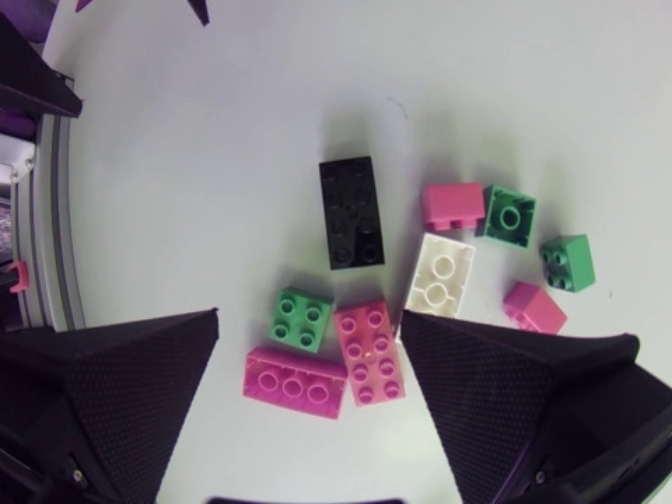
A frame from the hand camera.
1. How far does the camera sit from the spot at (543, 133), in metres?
0.181
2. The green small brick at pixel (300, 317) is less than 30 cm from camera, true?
yes
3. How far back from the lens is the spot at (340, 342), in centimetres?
18.2
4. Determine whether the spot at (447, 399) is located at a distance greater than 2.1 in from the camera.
yes
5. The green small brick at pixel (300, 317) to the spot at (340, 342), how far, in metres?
0.028
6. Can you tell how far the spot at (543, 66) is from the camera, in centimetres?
17.8
